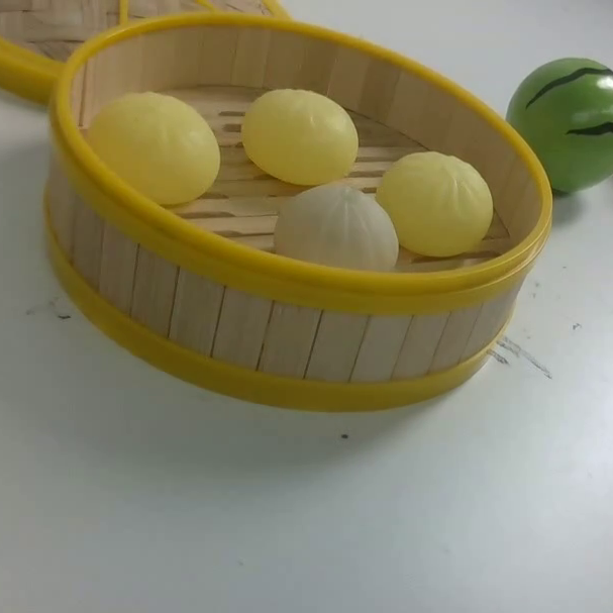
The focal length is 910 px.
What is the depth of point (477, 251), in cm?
42.0
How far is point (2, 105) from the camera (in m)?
0.462
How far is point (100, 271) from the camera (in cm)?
34.8
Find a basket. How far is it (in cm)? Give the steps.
Position in the image: (295, 283)
Edge pixels: (55, 154), (525, 277)
Size in pixels = sqrt((525 - 55)**2 + (277 - 154)**2) = 486 px
Real size ~ 18.7 cm
Depth = focal length * real size / size in pixels = 910 * 18.7 / 486 = 35.0 cm
